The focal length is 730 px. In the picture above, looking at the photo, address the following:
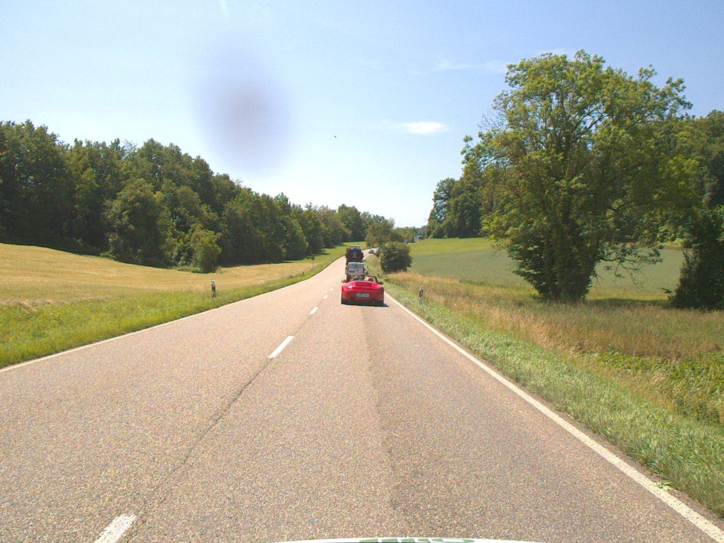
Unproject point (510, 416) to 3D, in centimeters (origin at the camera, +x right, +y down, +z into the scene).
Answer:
(162, 150, 791)

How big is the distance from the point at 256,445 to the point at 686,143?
55099mm

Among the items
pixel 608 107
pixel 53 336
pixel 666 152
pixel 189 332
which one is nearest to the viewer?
pixel 53 336

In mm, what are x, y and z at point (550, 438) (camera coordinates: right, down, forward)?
(1782, 1498, 6853)

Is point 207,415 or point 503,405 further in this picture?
point 503,405

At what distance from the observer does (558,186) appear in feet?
201

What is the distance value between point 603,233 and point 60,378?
176ft

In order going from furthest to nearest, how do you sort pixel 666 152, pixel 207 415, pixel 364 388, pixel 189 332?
pixel 666 152 → pixel 189 332 → pixel 364 388 → pixel 207 415

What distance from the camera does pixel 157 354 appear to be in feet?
41.6

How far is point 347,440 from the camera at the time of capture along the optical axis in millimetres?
6559

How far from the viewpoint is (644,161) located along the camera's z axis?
5584 cm

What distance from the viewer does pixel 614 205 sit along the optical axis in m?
55.3

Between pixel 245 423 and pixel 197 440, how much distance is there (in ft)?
2.63

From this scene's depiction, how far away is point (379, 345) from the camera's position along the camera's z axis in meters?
14.9

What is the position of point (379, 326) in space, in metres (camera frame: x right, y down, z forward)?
(0.49, 1.44, 20.01)

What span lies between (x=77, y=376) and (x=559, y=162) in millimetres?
55865

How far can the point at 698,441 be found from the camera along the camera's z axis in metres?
6.04

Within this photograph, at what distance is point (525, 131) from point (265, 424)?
55722 mm

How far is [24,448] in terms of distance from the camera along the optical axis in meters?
6.11

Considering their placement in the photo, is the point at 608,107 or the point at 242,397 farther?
the point at 608,107

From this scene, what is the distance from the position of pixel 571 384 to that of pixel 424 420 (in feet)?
8.49

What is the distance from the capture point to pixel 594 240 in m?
55.4
